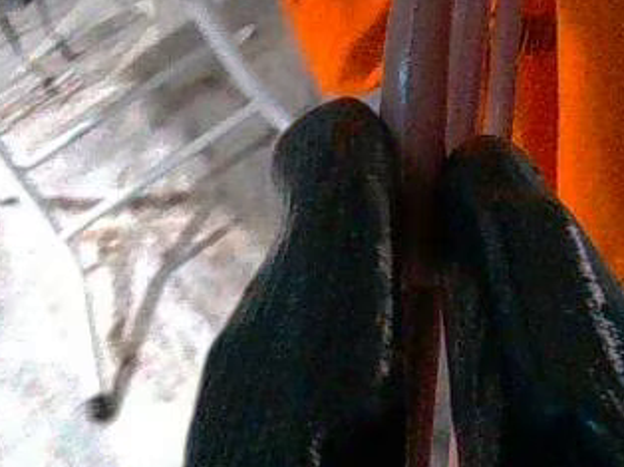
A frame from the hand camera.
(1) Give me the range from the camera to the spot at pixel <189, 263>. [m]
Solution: 1.22
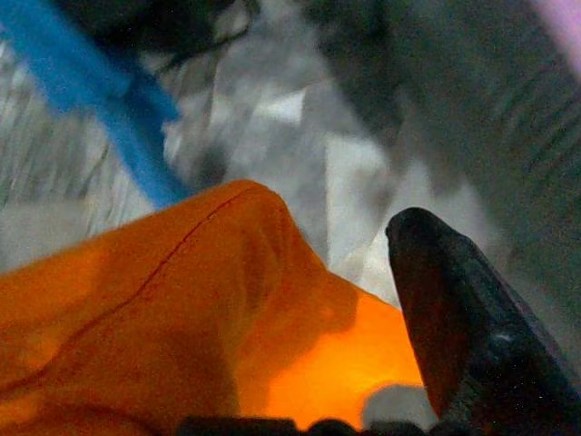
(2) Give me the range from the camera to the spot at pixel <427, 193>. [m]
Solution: 0.77
